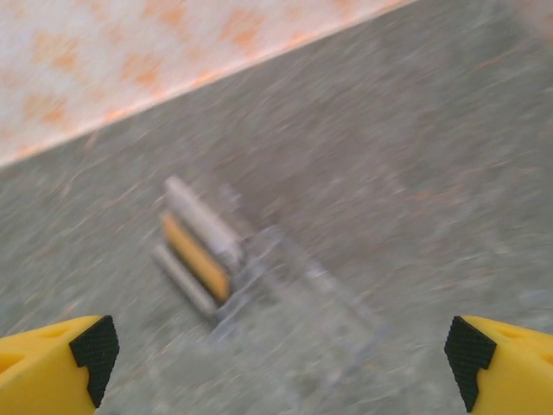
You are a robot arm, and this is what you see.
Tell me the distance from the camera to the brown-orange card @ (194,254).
28.1 centimeters
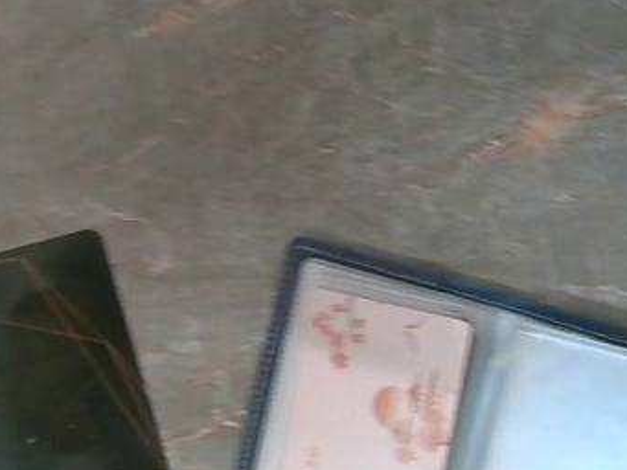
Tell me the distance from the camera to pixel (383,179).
23.1 centimeters
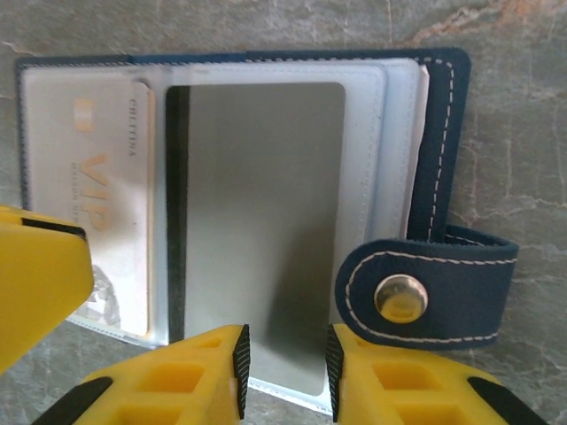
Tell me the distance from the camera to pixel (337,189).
8.7 centimeters
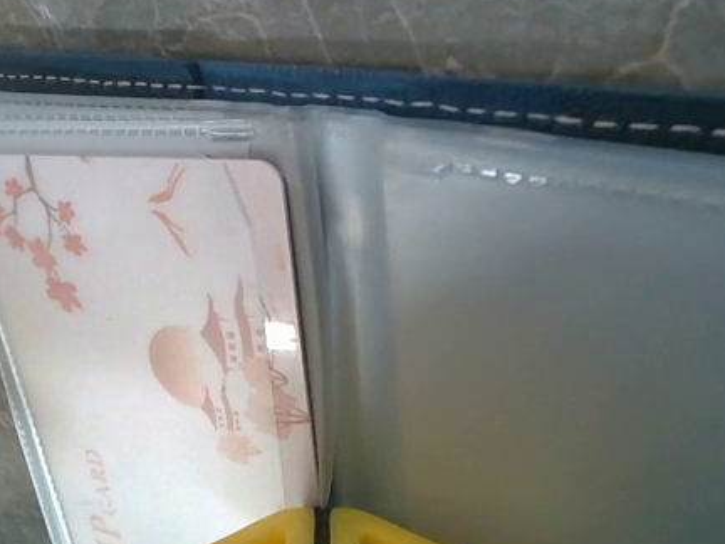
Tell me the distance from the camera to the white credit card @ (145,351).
9.4 centimeters
